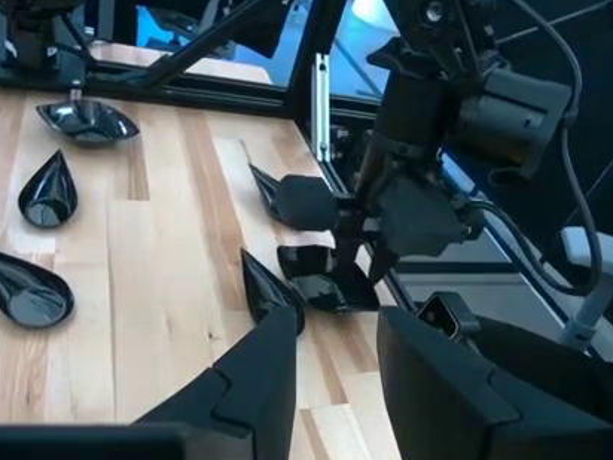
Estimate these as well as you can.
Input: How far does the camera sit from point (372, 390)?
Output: Around 0.401 m.
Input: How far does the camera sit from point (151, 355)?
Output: Around 0.364 m.
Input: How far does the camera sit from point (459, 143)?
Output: Around 0.365 m.
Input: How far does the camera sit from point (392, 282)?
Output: Around 0.517 m.
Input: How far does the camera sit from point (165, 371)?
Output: Around 0.358 m.
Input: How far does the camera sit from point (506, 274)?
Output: Around 2.119 m.
